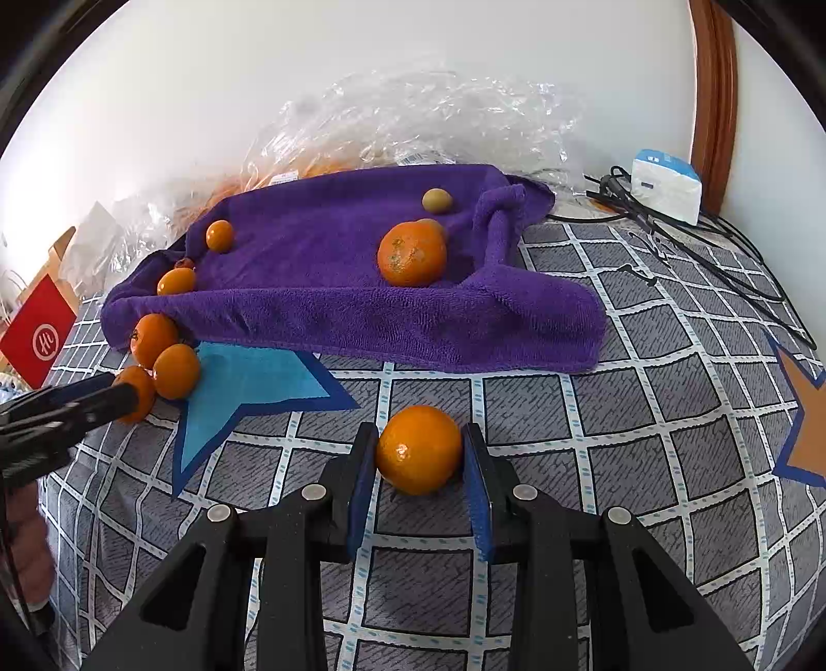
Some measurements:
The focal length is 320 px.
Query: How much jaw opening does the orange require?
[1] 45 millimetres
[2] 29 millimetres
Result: [2] 29 millimetres
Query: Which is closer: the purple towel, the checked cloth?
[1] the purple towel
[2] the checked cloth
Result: [2] the checked cloth
